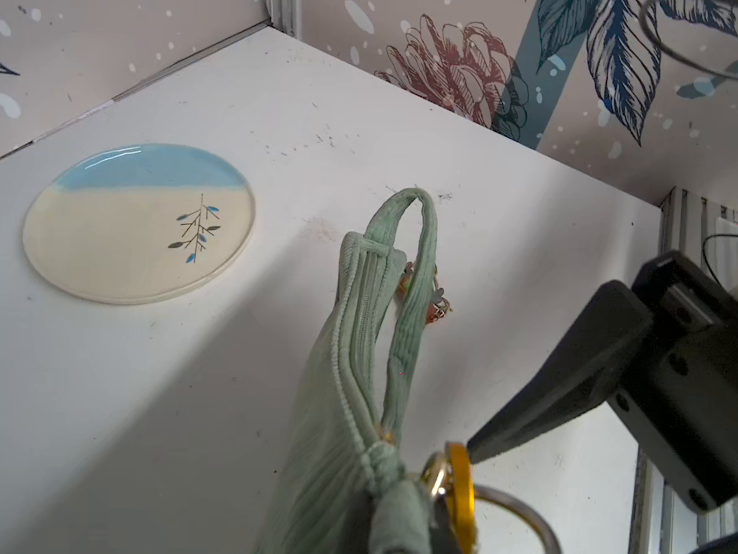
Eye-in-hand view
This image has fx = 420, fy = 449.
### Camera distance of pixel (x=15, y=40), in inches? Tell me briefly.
About 19.9 in.

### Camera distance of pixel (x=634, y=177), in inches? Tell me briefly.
About 25.6 in.

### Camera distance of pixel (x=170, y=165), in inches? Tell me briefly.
About 19.6 in.

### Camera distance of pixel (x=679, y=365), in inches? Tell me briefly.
About 5.6 in.

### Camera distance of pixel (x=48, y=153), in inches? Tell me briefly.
About 19.7 in.

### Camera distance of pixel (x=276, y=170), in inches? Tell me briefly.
About 20.9 in.

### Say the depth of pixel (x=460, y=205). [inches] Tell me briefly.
Approximately 21.1 in.

